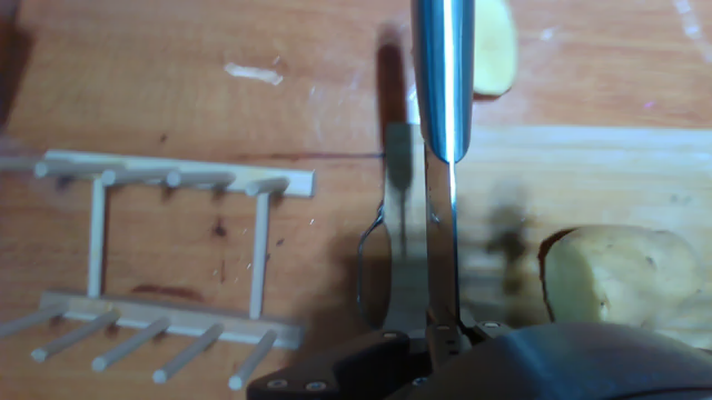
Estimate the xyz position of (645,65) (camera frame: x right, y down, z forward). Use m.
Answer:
(0.212, -0.103, 0.378)

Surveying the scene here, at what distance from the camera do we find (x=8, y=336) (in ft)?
1.398

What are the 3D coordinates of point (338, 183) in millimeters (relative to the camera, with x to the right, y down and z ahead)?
(-19, -15, 402)

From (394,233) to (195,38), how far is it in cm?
22.0

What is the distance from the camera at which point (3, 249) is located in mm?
427

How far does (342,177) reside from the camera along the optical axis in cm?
40.1

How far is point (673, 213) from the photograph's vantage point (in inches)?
14.57

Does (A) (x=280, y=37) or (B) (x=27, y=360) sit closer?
(A) (x=280, y=37)

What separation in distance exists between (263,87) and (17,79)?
204mm

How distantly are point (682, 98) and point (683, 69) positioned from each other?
0.021m

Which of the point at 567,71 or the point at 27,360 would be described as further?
the point at 27,360

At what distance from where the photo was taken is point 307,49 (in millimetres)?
394

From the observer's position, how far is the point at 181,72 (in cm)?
40.2

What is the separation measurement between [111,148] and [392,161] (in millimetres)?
229

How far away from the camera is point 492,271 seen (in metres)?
0.383

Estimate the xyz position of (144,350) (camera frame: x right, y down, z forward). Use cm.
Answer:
(-18.4, 12.5, 42.6)

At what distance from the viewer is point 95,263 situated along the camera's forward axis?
419 mm

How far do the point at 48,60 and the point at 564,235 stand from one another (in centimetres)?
43.0

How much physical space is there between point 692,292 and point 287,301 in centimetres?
29.5

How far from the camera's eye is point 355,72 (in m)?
0.393
